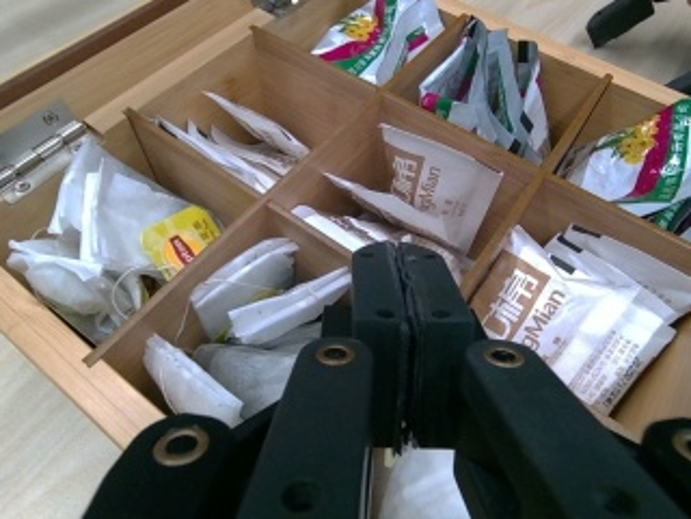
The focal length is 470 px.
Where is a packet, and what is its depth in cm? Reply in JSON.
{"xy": [644, 167], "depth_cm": 17.8}
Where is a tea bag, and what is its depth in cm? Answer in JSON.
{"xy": [193, 392], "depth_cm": 12.6}
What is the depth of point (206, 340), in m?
0.157
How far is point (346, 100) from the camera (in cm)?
19.8
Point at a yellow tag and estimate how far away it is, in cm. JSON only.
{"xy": [184, 232], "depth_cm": 16.4}
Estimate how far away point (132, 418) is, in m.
0.118
